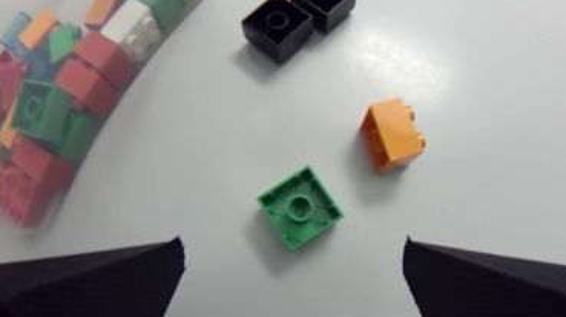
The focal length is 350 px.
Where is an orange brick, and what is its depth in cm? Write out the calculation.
Position in the image: (391, 133)
Opposite edges: (380, 102), (403, 166)
Span in the image = √((403 - 380)² + (166 - 102)²) = 68 px
True span ≈ 3.4 cm
Distance from the camera = focal length · true span / span in the image = 350 · 3.4 / 68 = 17.5 cm
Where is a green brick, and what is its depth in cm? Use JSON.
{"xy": [299, 207], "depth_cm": 17.8}
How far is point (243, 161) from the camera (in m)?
0.199
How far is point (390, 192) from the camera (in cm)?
19.2
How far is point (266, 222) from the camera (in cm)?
19.0
